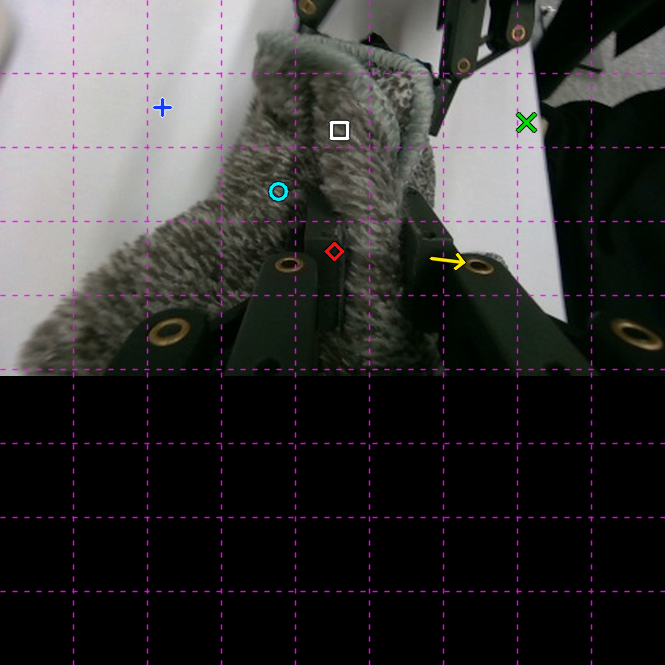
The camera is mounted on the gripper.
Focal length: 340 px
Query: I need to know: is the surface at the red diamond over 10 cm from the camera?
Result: no
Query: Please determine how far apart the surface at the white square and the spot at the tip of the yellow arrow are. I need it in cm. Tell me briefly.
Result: They're about 4.3 cm apart.
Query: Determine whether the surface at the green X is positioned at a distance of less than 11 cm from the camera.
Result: no
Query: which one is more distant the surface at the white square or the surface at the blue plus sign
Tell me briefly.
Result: Farther: the surface at the blue plus sign
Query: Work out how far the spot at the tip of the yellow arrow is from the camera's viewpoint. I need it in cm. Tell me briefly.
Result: I'd estimate 7.3 cm.
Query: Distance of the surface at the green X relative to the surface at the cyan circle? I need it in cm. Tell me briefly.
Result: ~19.8 cm
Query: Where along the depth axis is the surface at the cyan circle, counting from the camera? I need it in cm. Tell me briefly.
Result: 10.7 cm, roughly.
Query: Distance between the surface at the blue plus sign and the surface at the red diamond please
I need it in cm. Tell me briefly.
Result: It's about 16.2 cm.
